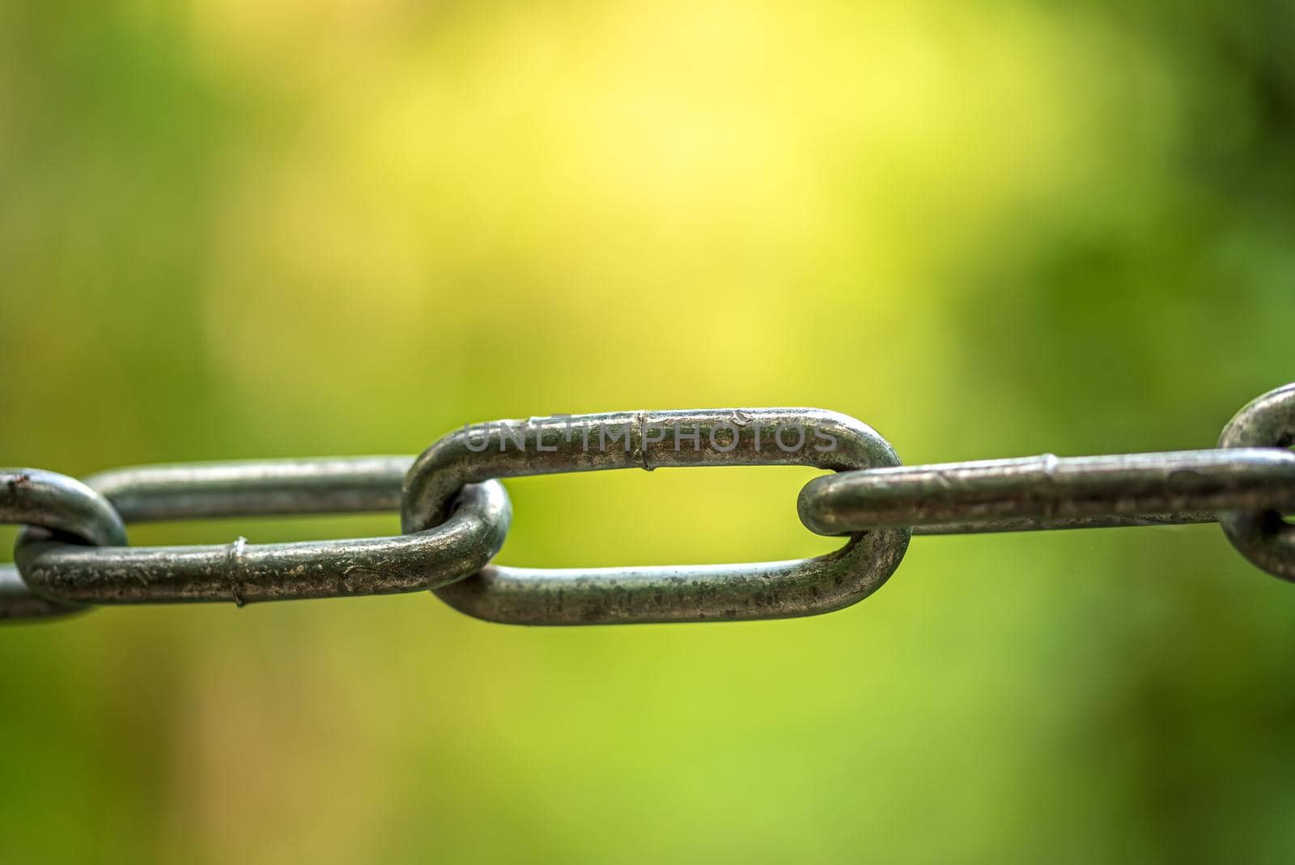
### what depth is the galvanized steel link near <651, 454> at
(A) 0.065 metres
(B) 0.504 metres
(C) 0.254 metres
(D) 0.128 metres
(D) 0.128 metres

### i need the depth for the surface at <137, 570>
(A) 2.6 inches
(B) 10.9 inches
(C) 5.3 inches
(C) 5.3 inches

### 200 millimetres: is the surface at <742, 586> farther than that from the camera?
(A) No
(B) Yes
(A) No

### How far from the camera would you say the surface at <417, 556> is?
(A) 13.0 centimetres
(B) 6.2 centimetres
(A) 13.0 centimetres

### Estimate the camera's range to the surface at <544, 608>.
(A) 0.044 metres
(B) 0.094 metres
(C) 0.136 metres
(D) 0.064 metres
(C) 0.136 metres

